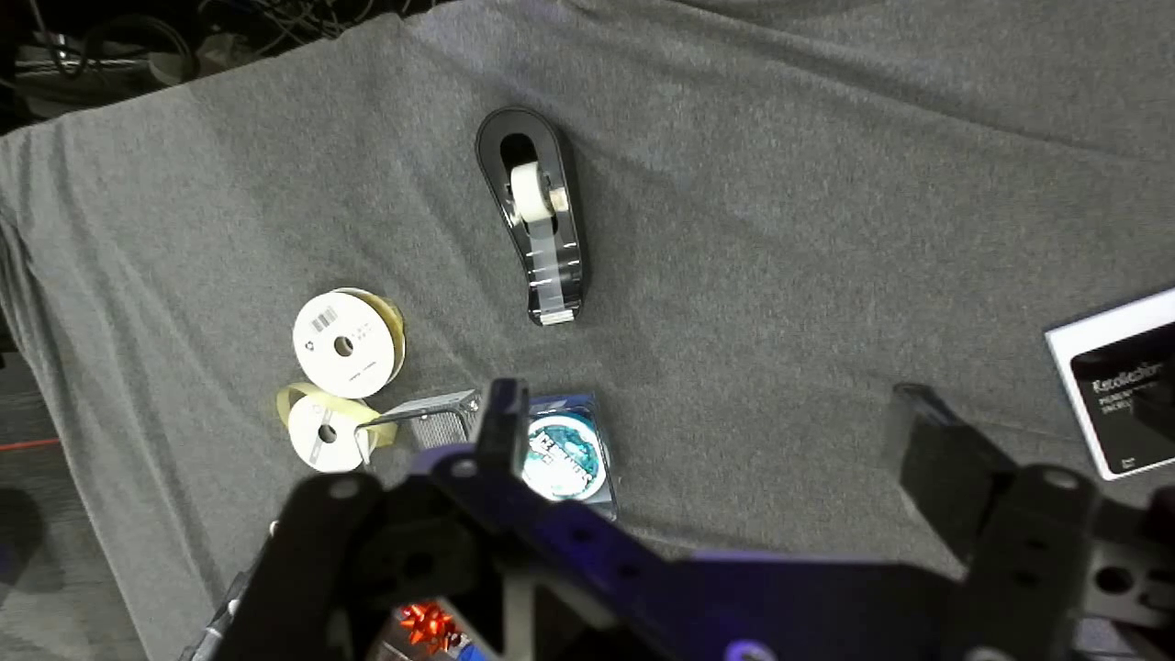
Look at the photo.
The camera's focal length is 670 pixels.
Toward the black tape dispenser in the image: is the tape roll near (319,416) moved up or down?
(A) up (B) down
(A)
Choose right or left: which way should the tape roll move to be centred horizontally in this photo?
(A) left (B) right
(B)
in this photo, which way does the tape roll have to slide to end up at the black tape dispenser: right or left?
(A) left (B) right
(B)
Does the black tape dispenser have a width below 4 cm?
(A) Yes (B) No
(B)
